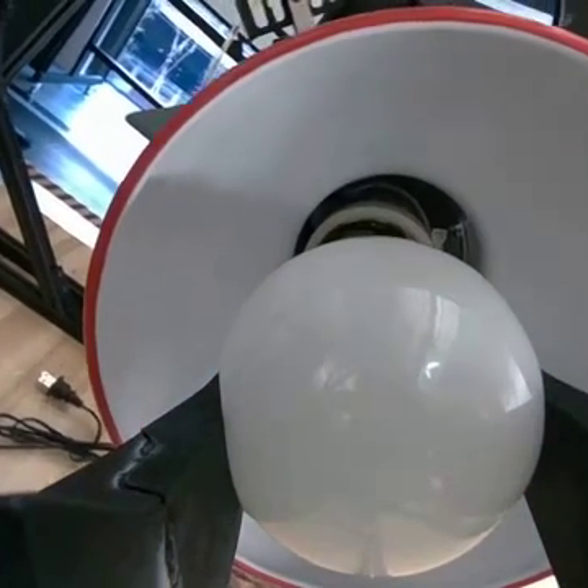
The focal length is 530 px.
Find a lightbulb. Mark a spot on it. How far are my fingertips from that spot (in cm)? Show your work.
Where the fingertips would meet: pixel (384, 385), depth ≈ 10.9 cm
Lightbulb: pixel (383, 402), depth ≈ 7.7 cm
Forward = object depth - fingertip depth = 7.7 - 10.9 = -3.2 cm
Right of the fingertips ≈ -0.3 cm
Down from the fingertips ≈ -0.3 cm
Straight-line distance = sqrt(forward^2 + right^2 + down^2) = sqrt((-3.2)^2 + (-0.3)^2 + (-0.3)^2) = 3.2 cm
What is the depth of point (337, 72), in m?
0.13
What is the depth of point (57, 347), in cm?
64.2
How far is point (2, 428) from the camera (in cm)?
51.7
